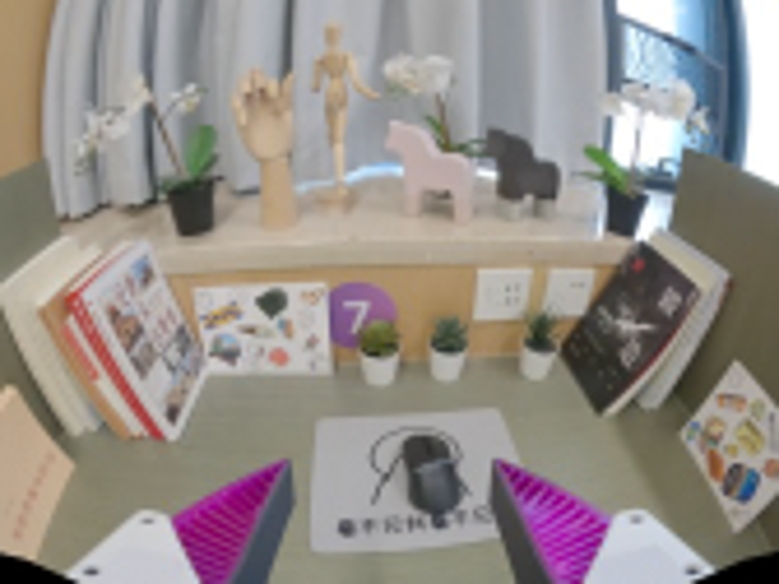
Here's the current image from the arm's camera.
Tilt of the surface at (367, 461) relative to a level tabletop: 1 degree
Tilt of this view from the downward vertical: 62 degrees
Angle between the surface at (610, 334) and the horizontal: 64 degrees
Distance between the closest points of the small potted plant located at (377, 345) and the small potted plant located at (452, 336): 5 centimeters
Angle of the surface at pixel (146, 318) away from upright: 13 degrees
